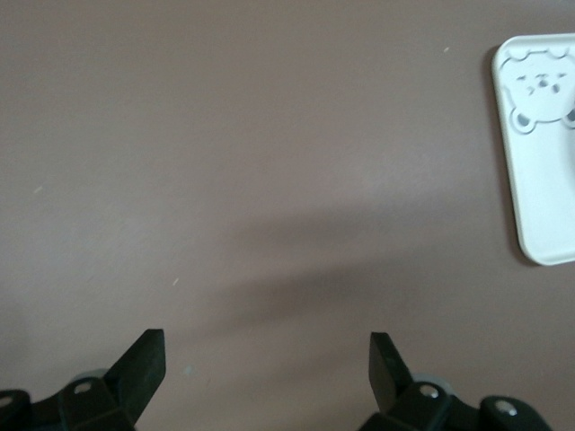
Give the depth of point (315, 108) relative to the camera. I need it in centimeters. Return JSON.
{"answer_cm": 36.7}

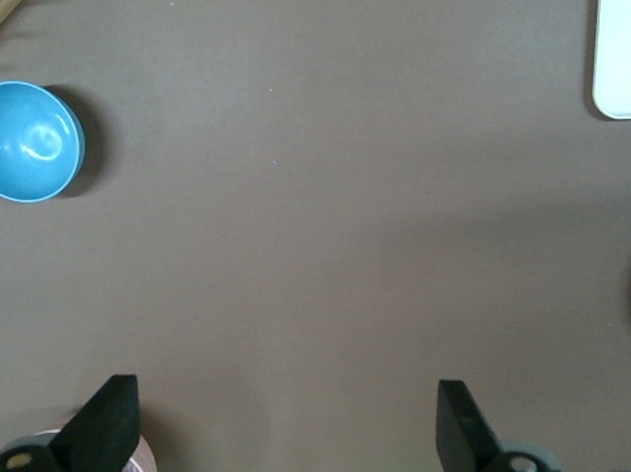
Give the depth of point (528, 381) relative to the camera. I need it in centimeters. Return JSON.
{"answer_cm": 67.8}

